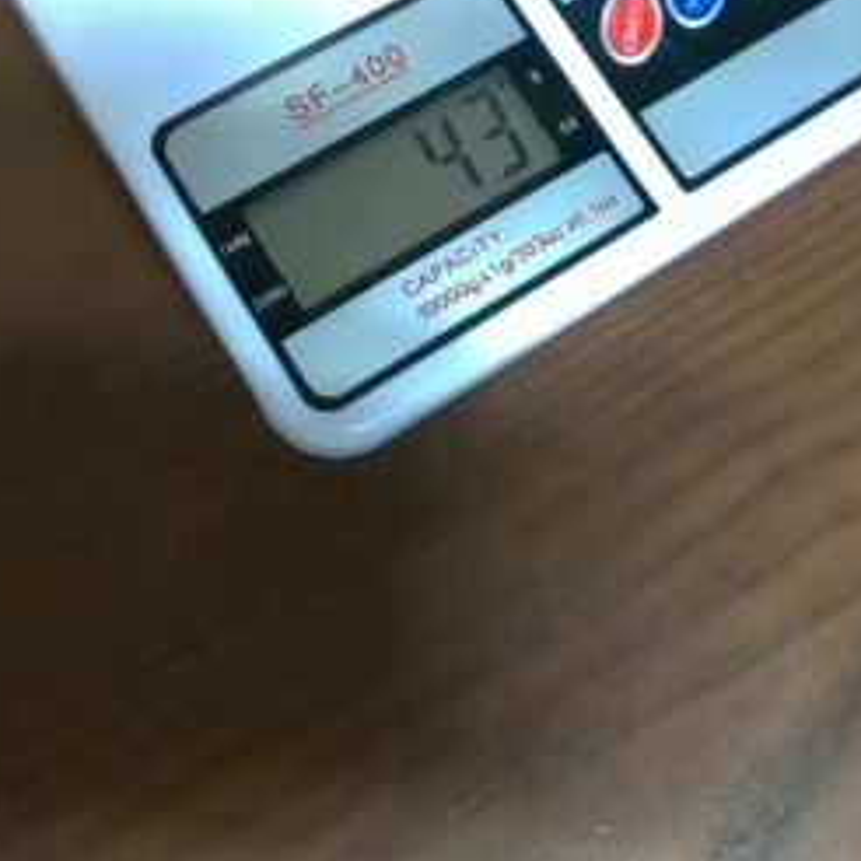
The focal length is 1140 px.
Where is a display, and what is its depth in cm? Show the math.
Position in the image: (467, 148)
Opposite edges: (274, 260), (533, 108)
Size in the image = sqrt((533 - 274)**2 + (260 - 108)**2) = 300 px
Actual size ~ 5.1 cm
Depth = focal length * actual size / size in the image = 1140 * 5.1 / 300 = 19.4 cm
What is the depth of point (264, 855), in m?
0.170
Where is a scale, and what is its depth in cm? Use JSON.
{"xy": [474, 15], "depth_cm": 19.7}
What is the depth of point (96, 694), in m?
0.176
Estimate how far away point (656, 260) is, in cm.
19.1
